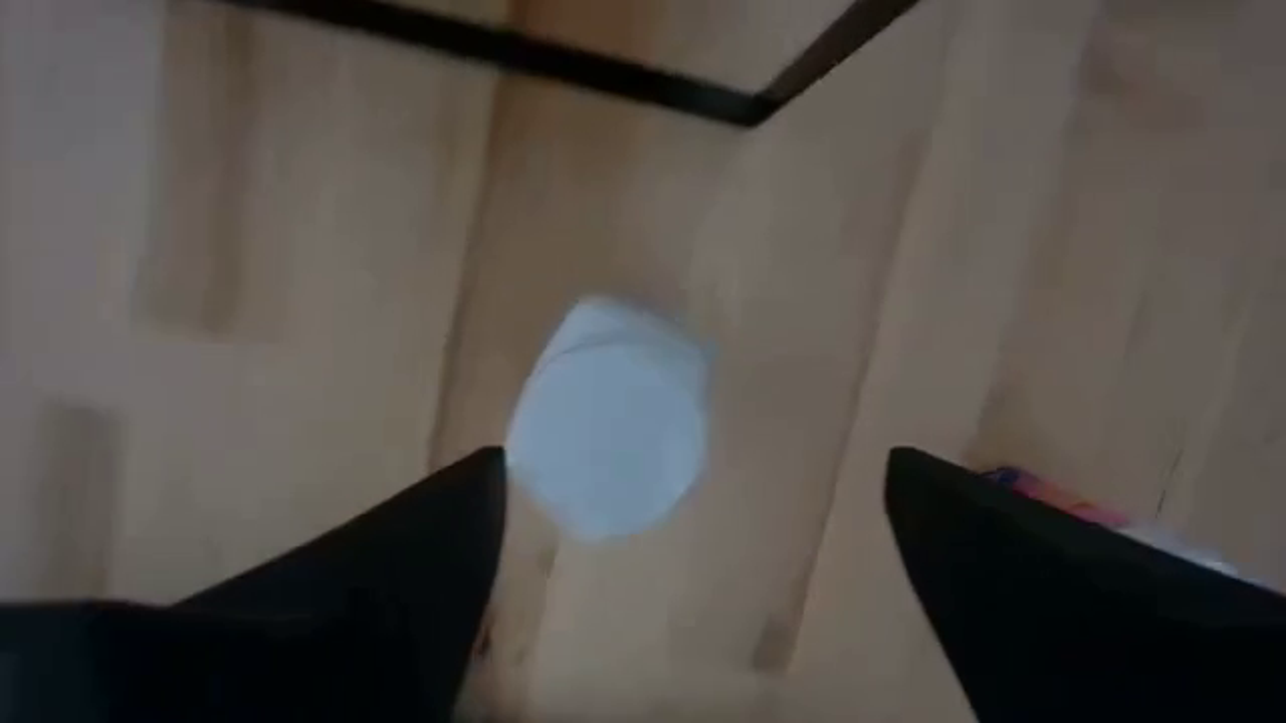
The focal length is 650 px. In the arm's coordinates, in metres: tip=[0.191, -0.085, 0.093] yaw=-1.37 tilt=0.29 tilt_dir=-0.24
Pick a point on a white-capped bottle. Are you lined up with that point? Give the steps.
White-capped bottle: pixel (605, 416)
Spot straight below the gripper: (683, 452)
Error right in the image ≈ -0.016 m
Error up in the image ≈ 0.007 m
Image right, in the arm's axes = (cos(yaw), sin(yaw)) = (cos(-1.37), sin(-1.37)) = (0.199, -0.980)
Image up, in the arm's axes = (-sin(yaw), cos(yaw)) = (0.980, 0.199)
Move = error right * image right + error up * image up = -0.016 * (0.199, -0.980) + 0.007 * (0.980, 0.199) = (0.004, 0.017) m
Target = tip + move = (0.191, -0.085) + (0.004, 0.017) = (0.195, -0.068) m
Length of the move = sqrt(0.004^2 + 0.017^2) = 0.017 m
Lined up (within 0.02 m)? 0.017 < 0.02, so yes
